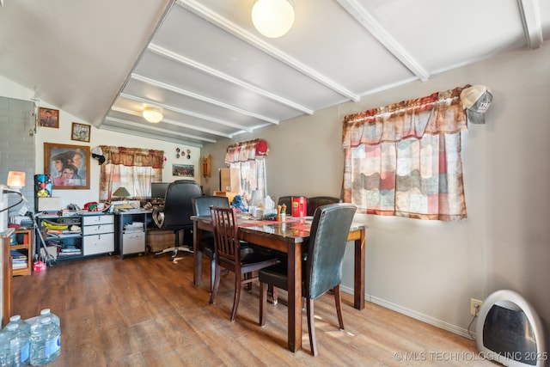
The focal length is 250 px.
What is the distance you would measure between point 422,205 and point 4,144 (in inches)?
207

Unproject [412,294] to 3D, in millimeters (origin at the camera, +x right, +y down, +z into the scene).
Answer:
(1250, 1011, 2279)

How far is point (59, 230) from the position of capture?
12.2 ft

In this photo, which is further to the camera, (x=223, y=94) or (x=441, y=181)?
(x=223, y=94)

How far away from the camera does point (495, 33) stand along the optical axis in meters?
1.64

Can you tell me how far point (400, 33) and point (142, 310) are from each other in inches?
120

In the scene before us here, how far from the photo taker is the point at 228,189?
4504mm

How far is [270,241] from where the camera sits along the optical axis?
190 cm

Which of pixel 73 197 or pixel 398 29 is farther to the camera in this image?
pixel 73 197

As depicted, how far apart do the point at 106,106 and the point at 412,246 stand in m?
4.03

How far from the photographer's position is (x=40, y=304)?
7.73 ft

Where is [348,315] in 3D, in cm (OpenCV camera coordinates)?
(66, 119, 225)

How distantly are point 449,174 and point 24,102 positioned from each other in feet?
17.6

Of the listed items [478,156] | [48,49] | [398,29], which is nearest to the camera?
[398,29]

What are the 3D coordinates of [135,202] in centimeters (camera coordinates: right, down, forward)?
(-258, 35, 461)

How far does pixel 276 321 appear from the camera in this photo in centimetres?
213

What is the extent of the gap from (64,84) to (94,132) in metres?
1.59

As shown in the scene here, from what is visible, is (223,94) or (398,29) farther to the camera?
(223,94)

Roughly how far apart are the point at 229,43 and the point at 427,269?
8.15 feet

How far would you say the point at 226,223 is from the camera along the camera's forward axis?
217 centimetres

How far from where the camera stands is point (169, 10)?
154cm

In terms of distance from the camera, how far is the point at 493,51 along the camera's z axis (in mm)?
1823

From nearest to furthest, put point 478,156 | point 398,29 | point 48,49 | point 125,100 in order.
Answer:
point 398,29, point 478,156, point 48,49, point 125,100
